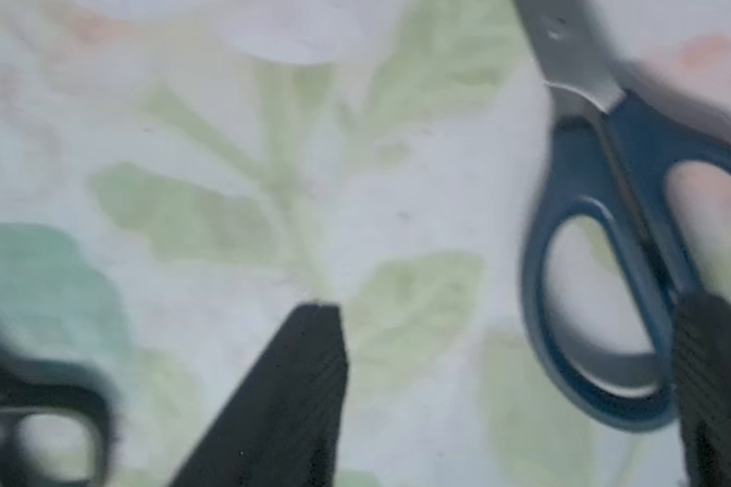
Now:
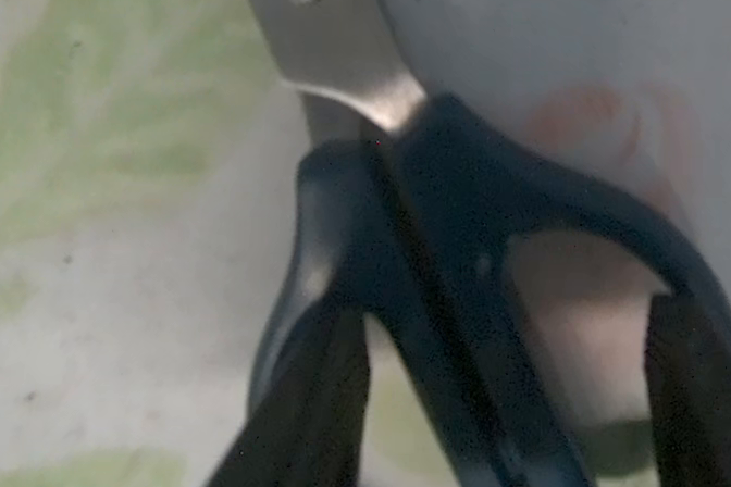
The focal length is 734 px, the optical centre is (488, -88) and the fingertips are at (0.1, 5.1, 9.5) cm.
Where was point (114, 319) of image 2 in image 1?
[450, 169]
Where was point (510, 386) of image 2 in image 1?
[671, 248]
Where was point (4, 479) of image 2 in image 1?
[386, 266]
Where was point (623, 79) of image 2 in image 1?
out of view
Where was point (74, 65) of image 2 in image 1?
[437, 22]
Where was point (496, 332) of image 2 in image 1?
[662, 218]
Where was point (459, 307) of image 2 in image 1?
[641, 202]
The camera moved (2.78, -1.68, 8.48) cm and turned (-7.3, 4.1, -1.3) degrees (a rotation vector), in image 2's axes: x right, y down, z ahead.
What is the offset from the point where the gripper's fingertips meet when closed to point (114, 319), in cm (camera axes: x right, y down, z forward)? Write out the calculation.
Match in image 1: (450, 169)
Lens distortion: small
With the camera's turn undone = (450, 169) rotated by (7.3, -4.1, 1.3) degrees = (395, 68)
Parallax in x = 395 - 114 = 281 px
Pixels from centre = 395 - 488 = -93 px
Depth = (focal length * move right - pixels from centre * move ahead) / parallax = (734 * 2.78 - (-93) * 8.48) / 281 = (2040.52 - (-788.64)) / 281 = 2829.16 / 281 = 10.1 cm
Right of the camera ~ -5.2 cm
Down from the camera ~ 5.2 cm
Offset = (right, down, depth) - fingertips = (-5.2, 5.2, 10.1) - (0.1, 5.1, 9.5) = (-5.3, 0.1, 0.6) cm
Between the fingers? no
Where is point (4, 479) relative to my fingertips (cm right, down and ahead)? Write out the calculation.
Match in image 1: (386, 266)
Lens distortion: small
With the camera's turn undone = (386, 266) rotated by (7.3, -4.1, 1.3) degrees = (332, 158)
Parallax in x = 332 - 4 = 328 px
Pixels from centre = 332 - 488 = -156 px
Depth = (focal length * move right - pixels from centre * move ahead) / parallax = (734 * 2.78 - (-156) * 8.48) / 328 = (2040.52 - (-1322.88)) / 328 = 3363.4 / 328 = 10.3 cm
Right of the camera ~ -6.9 cm
Down from the camera ~ 7.5 cm
Offset = (right, down, depth) - fingertips = (-6.9, 7.5, 10.3) - (0.1, 5.1, 9.5) = (-7.0, 2.4, 0.8) cm
Between the fingers? no
